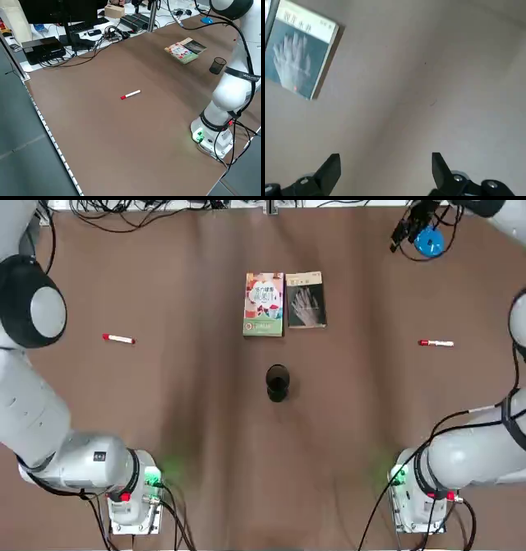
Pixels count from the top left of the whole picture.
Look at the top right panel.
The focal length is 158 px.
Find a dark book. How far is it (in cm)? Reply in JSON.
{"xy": [299, 57], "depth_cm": 41.5}
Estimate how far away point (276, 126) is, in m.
0.46
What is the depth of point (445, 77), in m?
0.37
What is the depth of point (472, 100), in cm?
37.2
